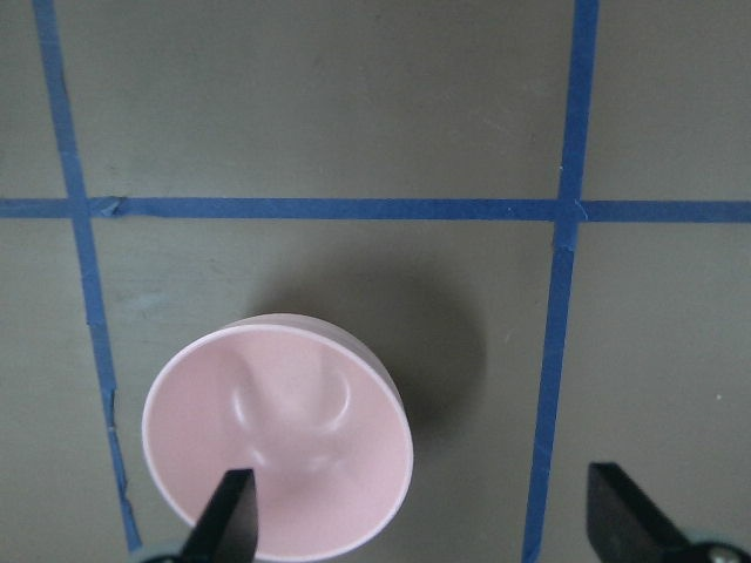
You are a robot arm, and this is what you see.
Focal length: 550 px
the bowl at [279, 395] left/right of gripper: Left
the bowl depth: 28.7 cm
